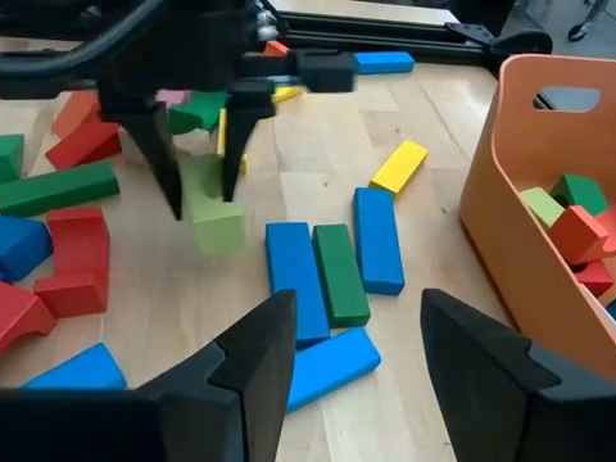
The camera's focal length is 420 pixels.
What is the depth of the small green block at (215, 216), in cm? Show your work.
Real span ≈ 6.3 cm
Endpoints: (198, 156), (226, 252)
Span in the image = √((226 - 198)² + (252 - 156)²) = 100 px
Depth = focal length × real span / span in the image = 420 × 6.3 / 100 = 26.5 cm
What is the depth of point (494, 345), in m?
0.072
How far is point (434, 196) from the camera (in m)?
0.350
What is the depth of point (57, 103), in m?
0.359
